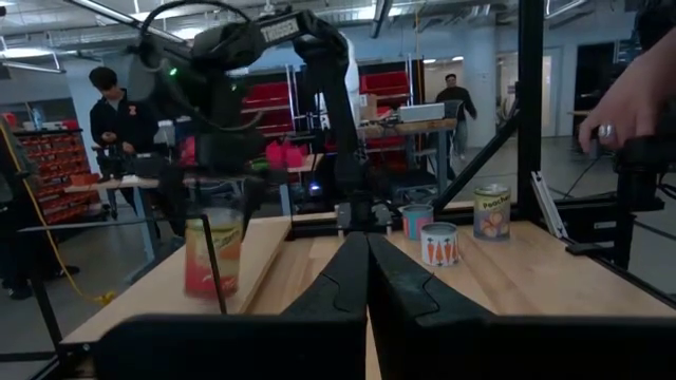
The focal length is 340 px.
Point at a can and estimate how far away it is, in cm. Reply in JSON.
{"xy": [491, 195], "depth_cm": 64.7}
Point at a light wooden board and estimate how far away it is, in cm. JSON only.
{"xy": [153, 296], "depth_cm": 47.5}
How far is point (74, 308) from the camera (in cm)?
240.2
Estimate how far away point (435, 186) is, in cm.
277.1
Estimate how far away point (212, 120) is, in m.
0.41
